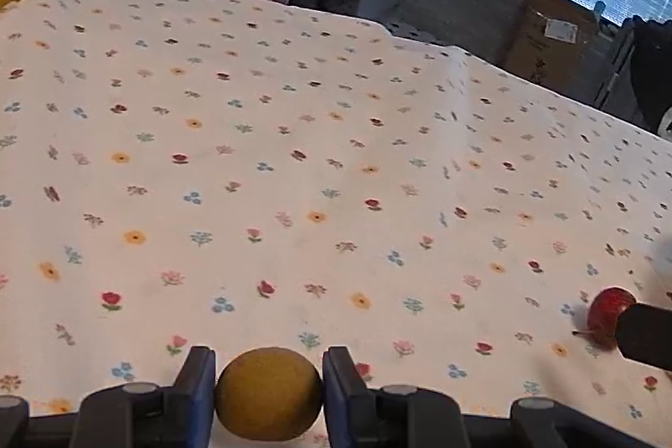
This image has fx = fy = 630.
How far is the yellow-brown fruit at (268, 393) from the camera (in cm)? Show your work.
Actual size ≈ 2.1 cm
Edge pixels: (268, 347), (268, 441)
Size in pixels = 441 - 347 = 94 px
Depth = focal length · actual size / size in pixels = 630 · 2.1 / 94 = 14.1 cm
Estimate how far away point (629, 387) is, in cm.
23.2
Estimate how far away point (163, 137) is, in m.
0.29
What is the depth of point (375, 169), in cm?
30.4
